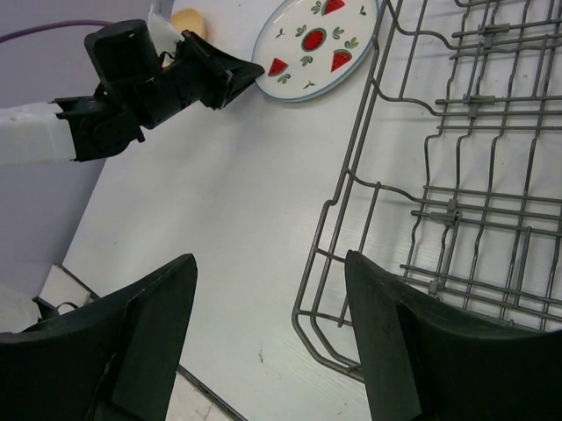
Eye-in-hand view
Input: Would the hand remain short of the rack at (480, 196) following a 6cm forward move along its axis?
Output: yes
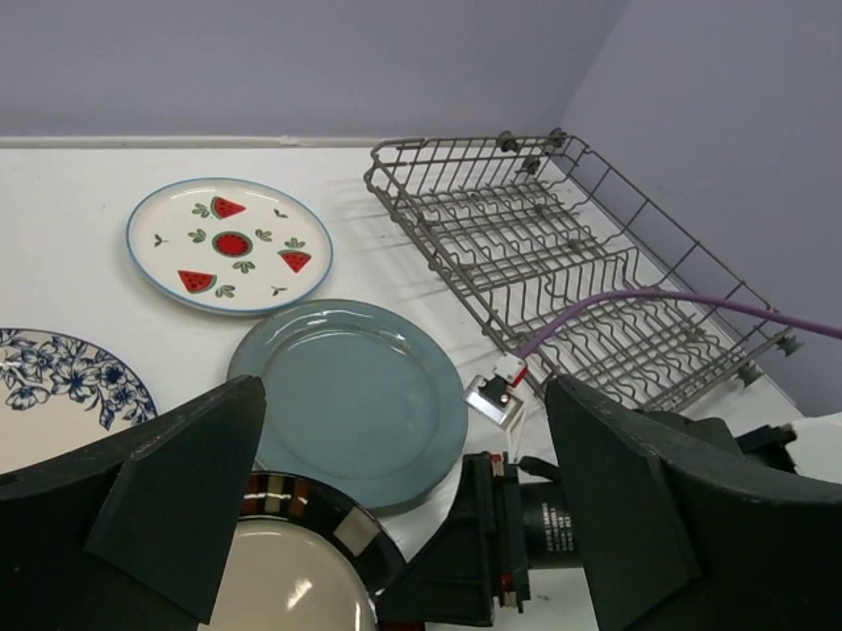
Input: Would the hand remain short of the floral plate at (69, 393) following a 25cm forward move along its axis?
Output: no
